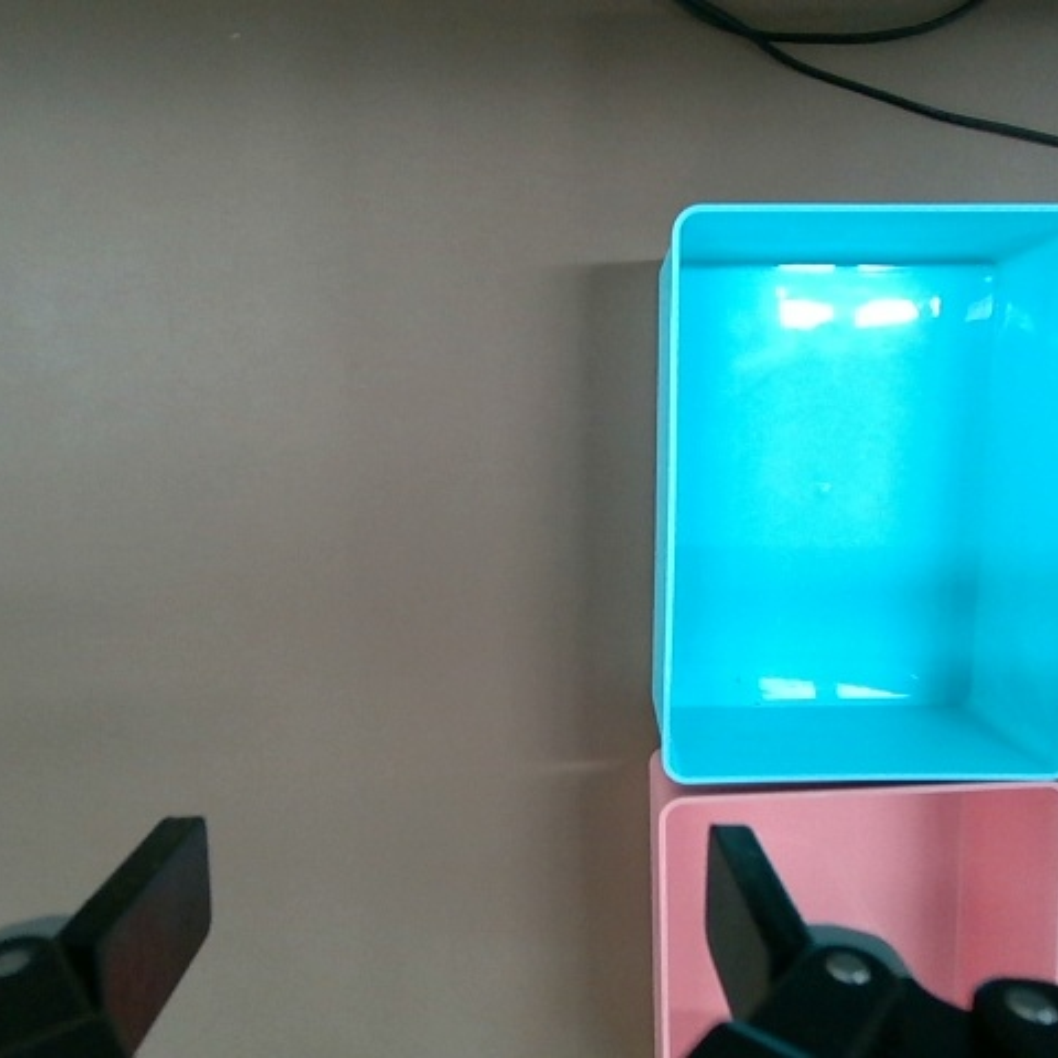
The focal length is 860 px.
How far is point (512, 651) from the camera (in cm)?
57.9
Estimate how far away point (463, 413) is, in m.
0.557
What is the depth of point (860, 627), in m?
0.578
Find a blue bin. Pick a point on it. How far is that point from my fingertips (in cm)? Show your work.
Where the fingertips would meet: pixel (465, 843), depth ≈ 16.4 cm
Blue bin: pixel (884, 375), depth ≈ 55.5 cm
Forward = object depth − fingertip depth = 55.5 − 16.4 = 39.1 cm
Right of the fingertips ≈ 24.8 cm
Down from the fingertips ≈ -16.2 cm
Straight-line distance = √(forward² + right² + down²) = √(39.1² + 24.8² + (-16.2)²) = 49.1 cm
